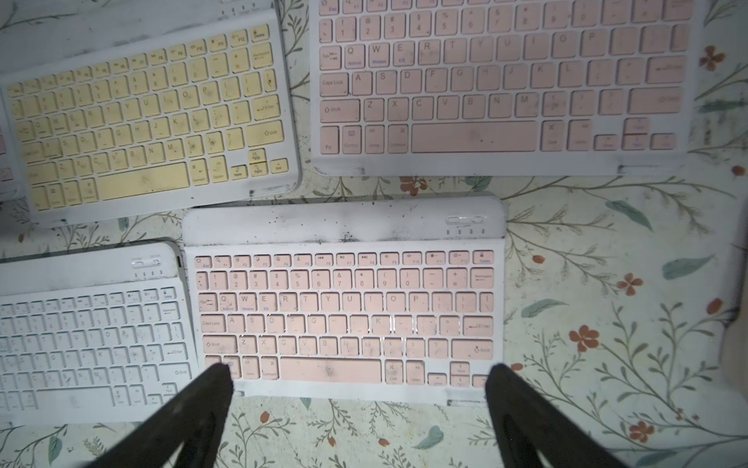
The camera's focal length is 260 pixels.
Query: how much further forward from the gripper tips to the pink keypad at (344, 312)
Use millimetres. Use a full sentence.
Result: Moving straight along its axis, the tool tip reaches the level of the pink keypad at (344, 312) after 99 millimetres.
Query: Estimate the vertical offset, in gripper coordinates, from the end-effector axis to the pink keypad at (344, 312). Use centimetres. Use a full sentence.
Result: The up/down move of the end effector in its own frame that lines it up with the pink keypad at (344, 312) is 6.1 centimetres down.
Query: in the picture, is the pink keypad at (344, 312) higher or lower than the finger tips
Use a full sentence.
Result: In the picture, the pink keypad at (344, 312) appears higher than the finger tips.
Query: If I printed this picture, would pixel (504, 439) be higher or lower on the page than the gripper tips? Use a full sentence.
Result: In the picture, pixel (504, 439) appears lower than the gripper tips.
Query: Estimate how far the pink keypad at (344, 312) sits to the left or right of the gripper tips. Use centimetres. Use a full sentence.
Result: The lateral shift required before the jaws line up with the pink keypad at (344, 312) is 1.6 centimetres to the left.
